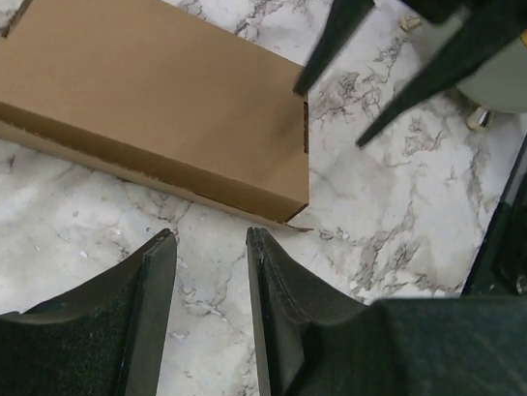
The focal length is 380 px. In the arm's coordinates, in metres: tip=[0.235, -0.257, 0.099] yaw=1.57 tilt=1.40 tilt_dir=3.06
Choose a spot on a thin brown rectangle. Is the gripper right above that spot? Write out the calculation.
Thin brown rectangle: at (149, 88)
Going straight down, the gripper lands at: (158, 289)
Error right in the image ≈ -0.025 m
Error up in the image ≈ 0.109 m
Image right, in the arm's axes = (cos(yaw), sin(yaw)) = (cos(1.57), sin(1.57)) = (0.001, 1.000)
Image up, in the arm's axes = (-sin(yaw), cos(yaw)) = (-1.000, 0.001)
Move = error right × image right + error up × image up = -0.025 × (0.001, 1.000) + 0.109 × (-1.000, 0.001) = (-0.109, -0.025) m
New position = tip + move = (0.235, -0.257) + (-0.109, -0.025) = (0.126, -0.282) m
Distance to move = √((-0.109)² + (-0.025)²) = 0.112 m
Lined up (within 0.02 m)? 0.112 ≥ 0.02, so no
